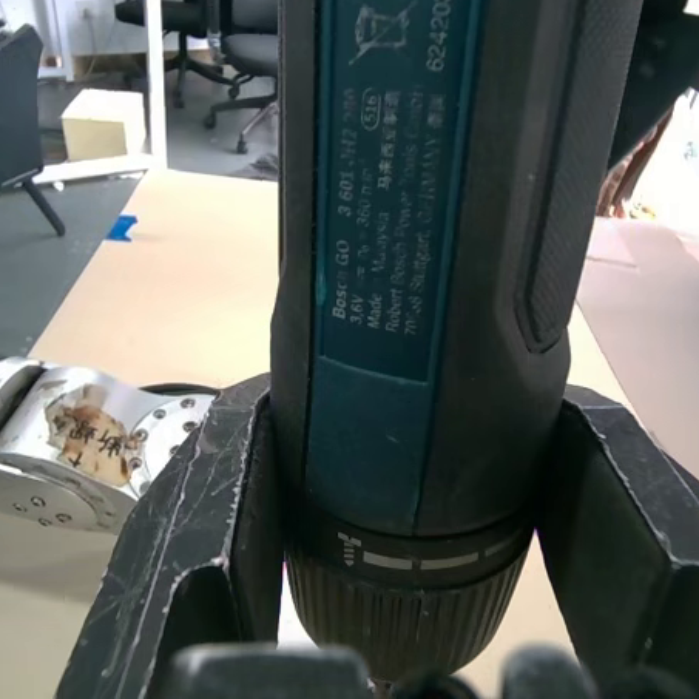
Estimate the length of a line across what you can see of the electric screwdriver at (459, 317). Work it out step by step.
True size ~ 3.2 cm
Opposite edges: (275, 312), (567, 321)
Size in pixels = sqrt((567 - 275)**2 + (321 - 312)**2) = 292 px
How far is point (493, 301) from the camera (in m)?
0.06
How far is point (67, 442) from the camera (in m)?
0.23
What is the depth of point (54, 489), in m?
0.23
